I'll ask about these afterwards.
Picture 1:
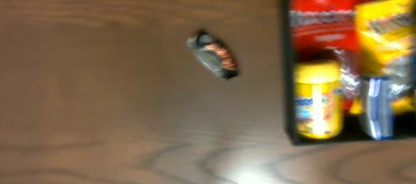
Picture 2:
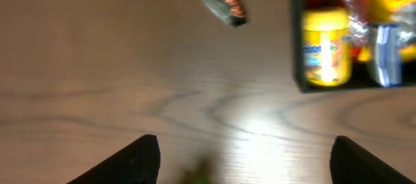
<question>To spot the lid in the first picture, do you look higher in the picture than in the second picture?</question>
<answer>no</answer>
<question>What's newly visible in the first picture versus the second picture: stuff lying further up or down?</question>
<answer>up</answer>
